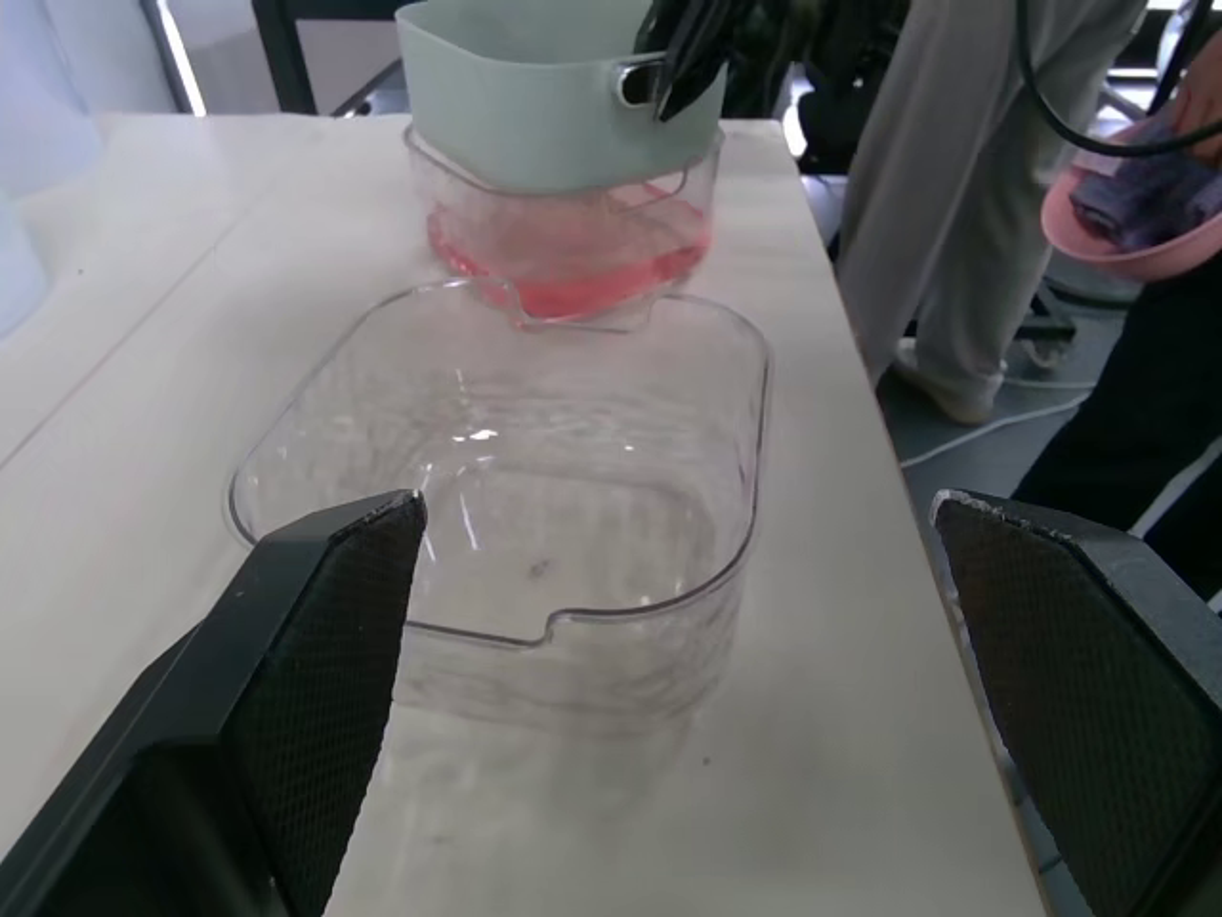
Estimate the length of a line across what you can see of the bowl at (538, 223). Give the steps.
True span ~ 16.6 cm
Opposite edges: (427, 222), (711, 227)
Span in the image = sqrt((711 - 427)**2 + (227 - 222)**2) = 284 px
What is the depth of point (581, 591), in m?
0.267
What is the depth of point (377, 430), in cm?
33.4
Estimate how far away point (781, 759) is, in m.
0.221
